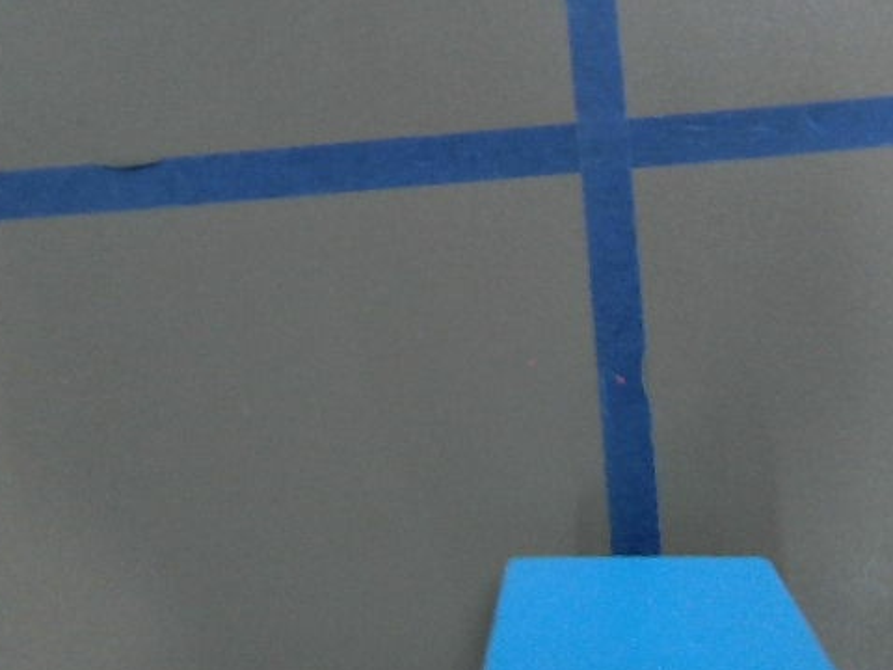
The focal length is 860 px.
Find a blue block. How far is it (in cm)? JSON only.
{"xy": [614, 631], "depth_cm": 12.4}
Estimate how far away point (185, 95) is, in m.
0.176
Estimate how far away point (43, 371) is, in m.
0.176
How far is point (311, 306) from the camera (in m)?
0.175
